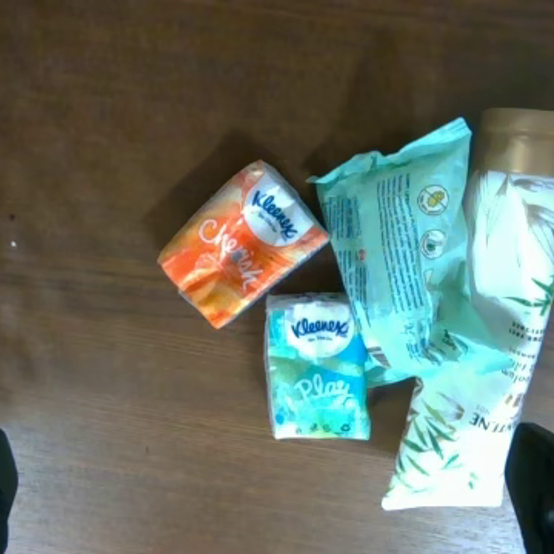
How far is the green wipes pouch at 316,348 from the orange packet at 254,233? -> 6.6 centimetres
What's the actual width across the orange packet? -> 5.3 centimetres
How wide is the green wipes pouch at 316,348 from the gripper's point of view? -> 5.0 centimetres
